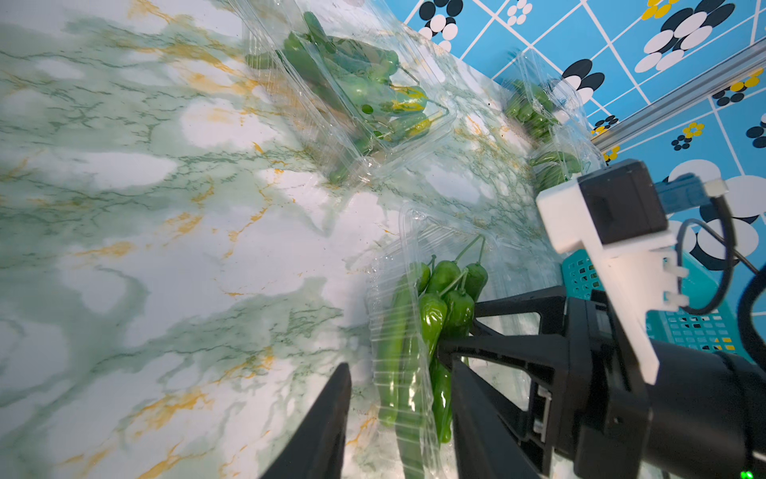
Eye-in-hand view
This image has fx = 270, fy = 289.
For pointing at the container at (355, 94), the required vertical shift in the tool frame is up.
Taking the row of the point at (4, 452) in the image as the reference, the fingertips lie above it.
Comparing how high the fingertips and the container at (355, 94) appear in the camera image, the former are lower.
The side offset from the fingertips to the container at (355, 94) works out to 0.031 metres left.
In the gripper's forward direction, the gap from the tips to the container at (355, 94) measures 0.163 metres.
